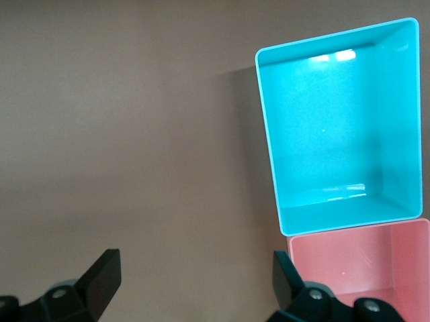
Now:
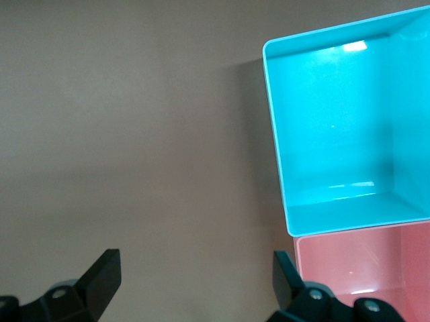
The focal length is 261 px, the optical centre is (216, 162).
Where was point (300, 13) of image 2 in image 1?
[291, 24]
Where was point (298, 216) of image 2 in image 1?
[291, 217]
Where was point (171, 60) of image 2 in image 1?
[169, 67]
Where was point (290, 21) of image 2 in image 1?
[282, 31]
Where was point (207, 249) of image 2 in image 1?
[204, 251]
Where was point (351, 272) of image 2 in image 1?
[343, 272]
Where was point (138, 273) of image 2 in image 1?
[136, 275]
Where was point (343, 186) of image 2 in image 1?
[334, 188]
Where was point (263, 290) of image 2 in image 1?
[258, 291]
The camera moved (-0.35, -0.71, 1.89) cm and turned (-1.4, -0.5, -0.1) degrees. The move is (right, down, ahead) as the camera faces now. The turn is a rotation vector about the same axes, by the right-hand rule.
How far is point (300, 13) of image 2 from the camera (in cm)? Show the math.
Same point in image 1: (291, 24)
Lens distortion: small
With the camera's turn undone = (291, 24) rotated by (1.4, 0.5, 0.1) degrees = (295, 15)
Parallax in x = 295 - 300 = -5 px, too small to triangulate
Depth by eye ≈ 45.0 cm
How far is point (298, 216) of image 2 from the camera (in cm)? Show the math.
Same point in image 1: (291, 217)
Lens distortion: small
With the camera's turn undone = (291, 217) rotated by (1.4, 0.5, 0.1) degrees = (293, 211)
Parallax in x = 293 - 298 = -5 px, too small to triangulate
Depth by eye ≈ 50.0 cm
